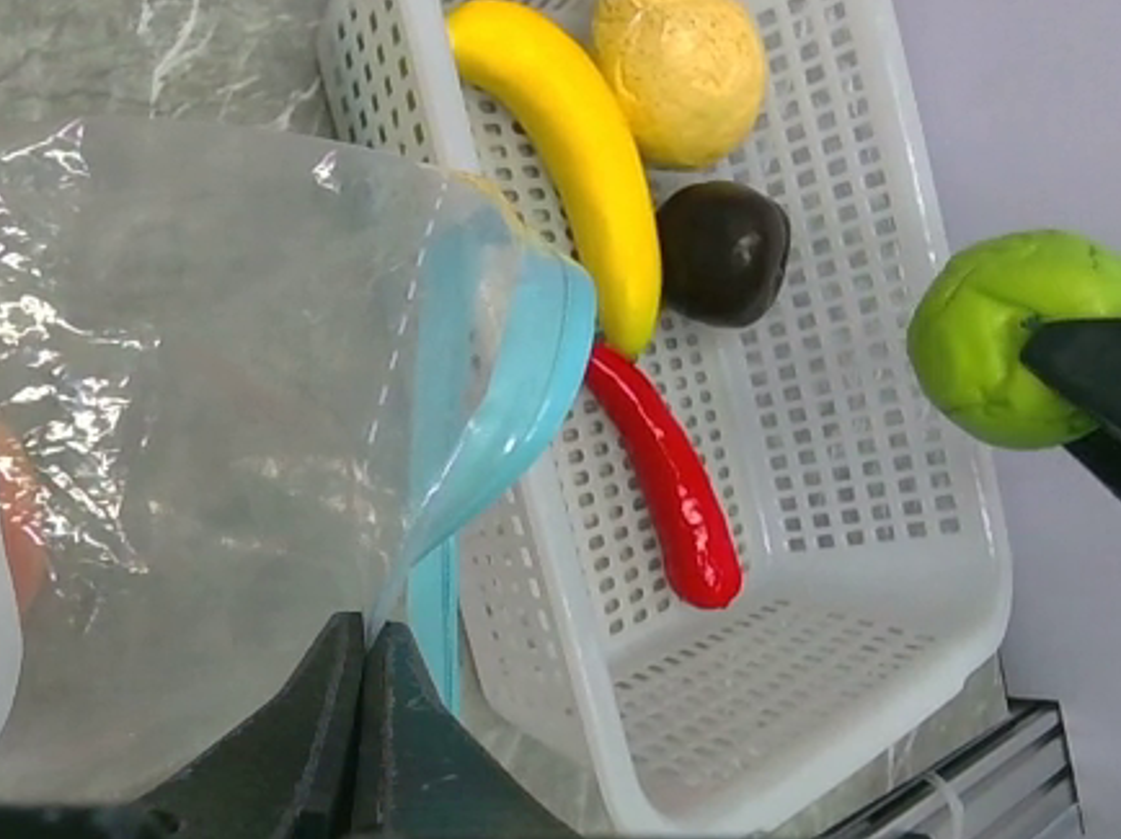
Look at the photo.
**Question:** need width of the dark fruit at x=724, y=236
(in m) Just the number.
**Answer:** 0.054

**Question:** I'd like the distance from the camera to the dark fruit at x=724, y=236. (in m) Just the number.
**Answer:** 0.421

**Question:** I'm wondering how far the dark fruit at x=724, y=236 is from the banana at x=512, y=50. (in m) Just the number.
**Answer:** 0.115

